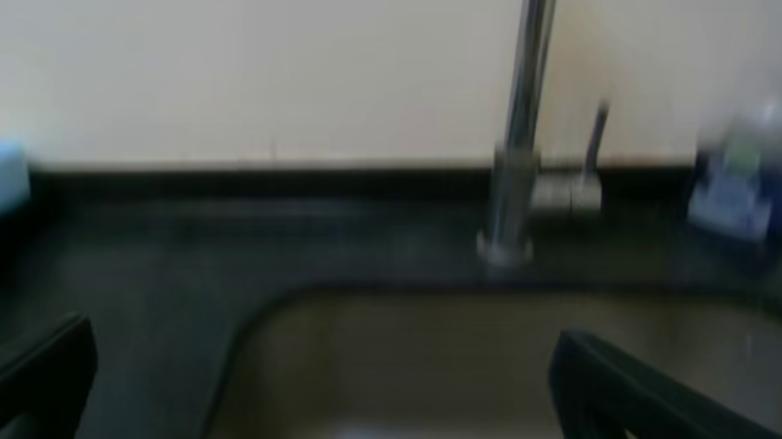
The faucet is on the left or the right of the end effector?
(1) right (2) left
(1) right
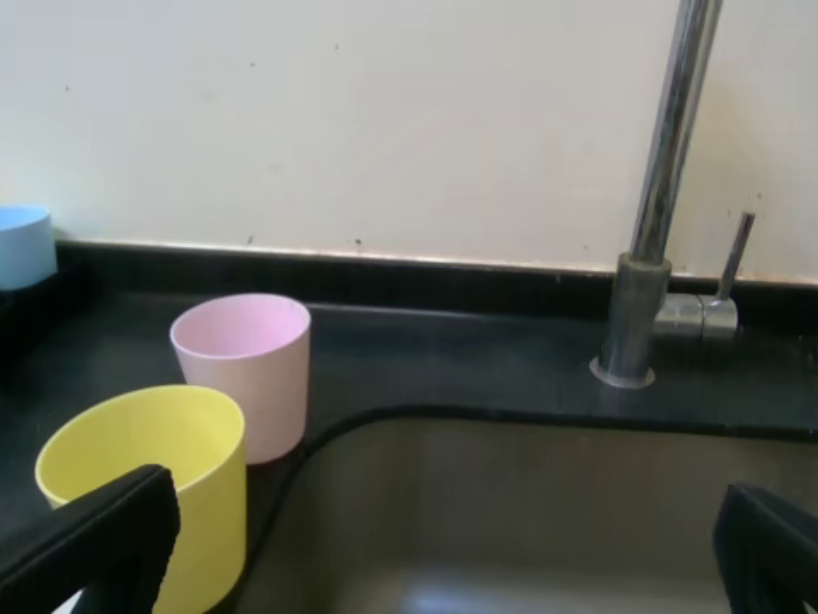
The faucet is on the left or the right of the end effector?
(1) left (2) right
(2) right
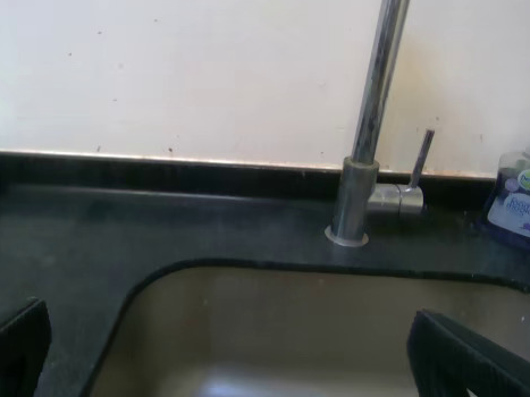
The faucet is on the left or the right of the end effector?
(1) right (2) left
(1) right
